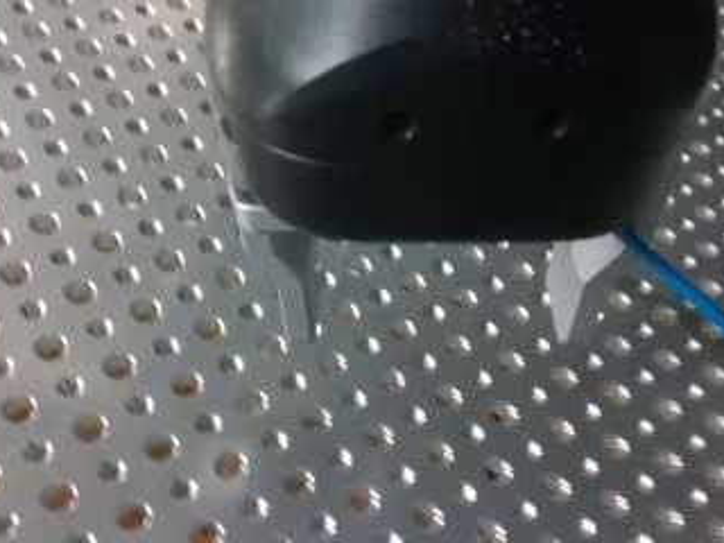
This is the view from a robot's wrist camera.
Need depth of the spot at pixel (204, 292) from the camera.
1: 0.110 m
2: 0.157 m
3: 0.319 m
4: 0.224 m
-> 4: 0.224 m
Compute the norm of the vector from the spot at pixel (204, 292) to the spot at pixel (71, 277).
1: 0.022 m
2: 0.073 m
3: 0.012 m
4: 0.040 m
-> 4: 0.040 m
How do the spot at pixel (265, 476) and the spot at pixel (170, 234) compare, which is closer to the camera?
1: the spot at pixel (265, 476)
2: the spot at pixel (170, 234)
-> 1: the spot at pixel (265, 476)
